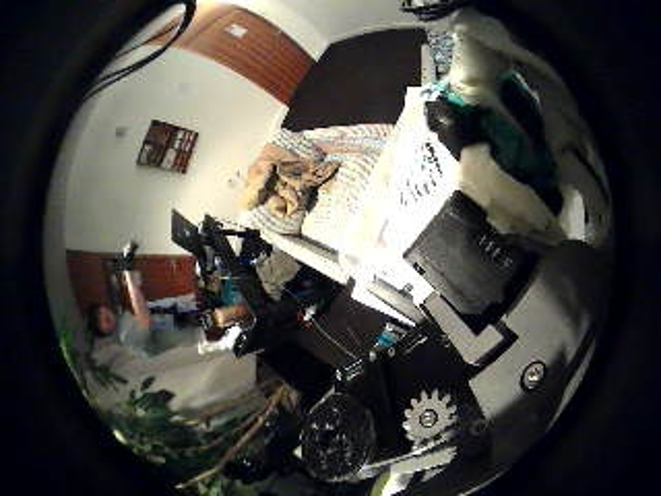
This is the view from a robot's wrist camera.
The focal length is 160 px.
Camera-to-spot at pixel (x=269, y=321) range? 71.2 cm
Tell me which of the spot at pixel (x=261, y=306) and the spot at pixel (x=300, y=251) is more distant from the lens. the spot at pixel (x=300, y=251)
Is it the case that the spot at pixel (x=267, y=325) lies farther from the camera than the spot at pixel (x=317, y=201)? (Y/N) N
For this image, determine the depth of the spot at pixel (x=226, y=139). 163.7 cm
